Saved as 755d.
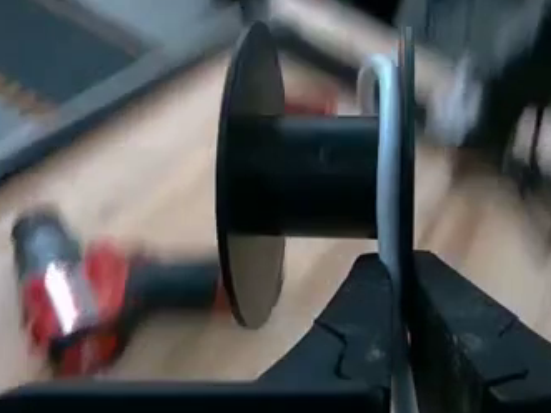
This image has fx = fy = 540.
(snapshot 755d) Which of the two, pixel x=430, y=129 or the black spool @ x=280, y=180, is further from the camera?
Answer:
Pixel x=430, y=129.
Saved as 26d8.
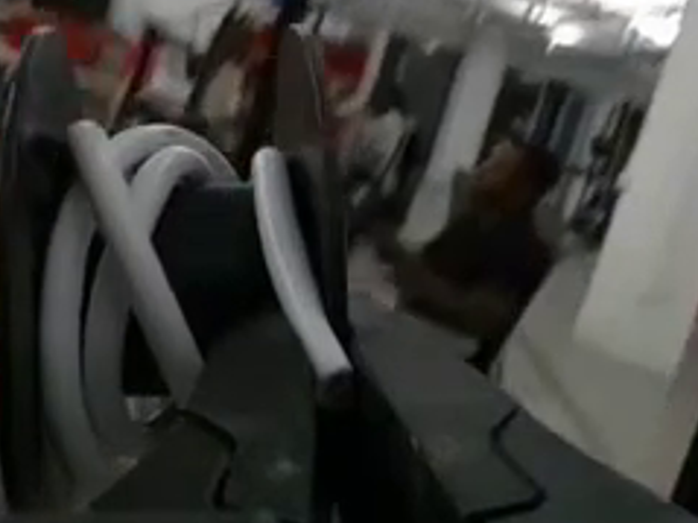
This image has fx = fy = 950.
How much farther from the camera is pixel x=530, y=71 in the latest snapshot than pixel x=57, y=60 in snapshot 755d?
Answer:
312.3 centimeters.
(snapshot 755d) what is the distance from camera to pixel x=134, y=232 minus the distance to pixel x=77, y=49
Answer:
-158.0 centimeters.
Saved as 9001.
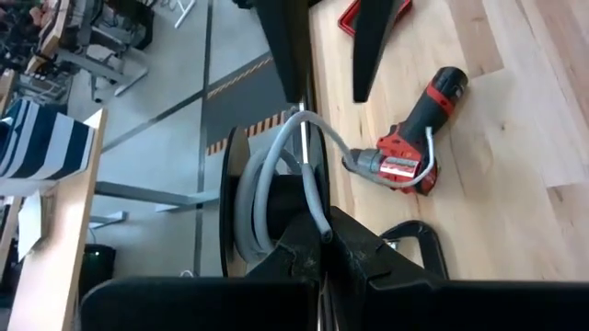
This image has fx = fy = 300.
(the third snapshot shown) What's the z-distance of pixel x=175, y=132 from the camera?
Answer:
255.3 centimeters.
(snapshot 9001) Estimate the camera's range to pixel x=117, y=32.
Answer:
330.1 centimeters.
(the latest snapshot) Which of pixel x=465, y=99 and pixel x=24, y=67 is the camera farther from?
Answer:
Pixel x=24, y=67.
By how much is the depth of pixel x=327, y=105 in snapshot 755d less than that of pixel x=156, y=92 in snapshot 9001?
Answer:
227.3 centimeters.
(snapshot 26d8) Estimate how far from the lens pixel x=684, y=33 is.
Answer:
506.0 centimeters.
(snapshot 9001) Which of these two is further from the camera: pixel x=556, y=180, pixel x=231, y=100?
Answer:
Pixel x=231, y=100.
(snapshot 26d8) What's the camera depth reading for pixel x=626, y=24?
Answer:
506.6 centimeters.
